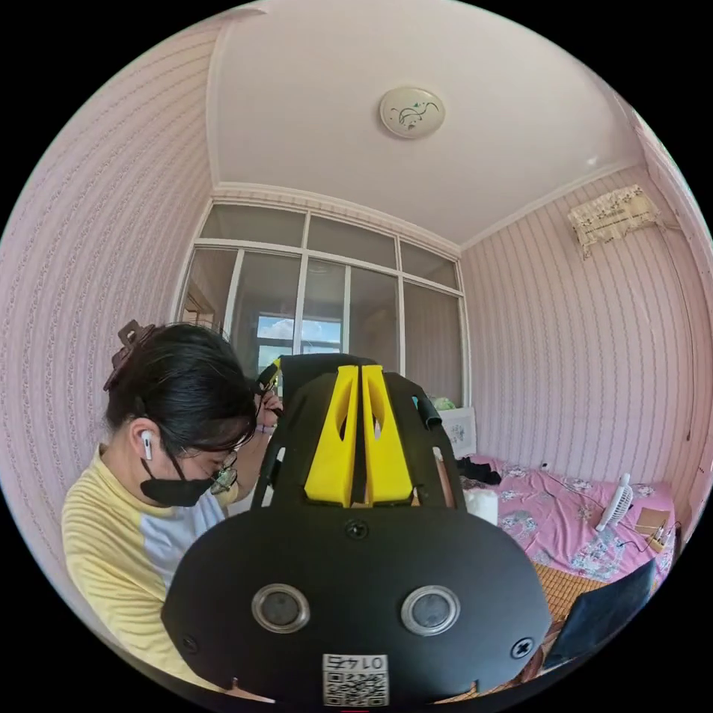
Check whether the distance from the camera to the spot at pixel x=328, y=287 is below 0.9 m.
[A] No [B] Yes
[A]
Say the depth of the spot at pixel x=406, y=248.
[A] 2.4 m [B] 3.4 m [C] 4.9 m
[A]
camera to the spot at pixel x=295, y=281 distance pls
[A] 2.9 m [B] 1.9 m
[B]
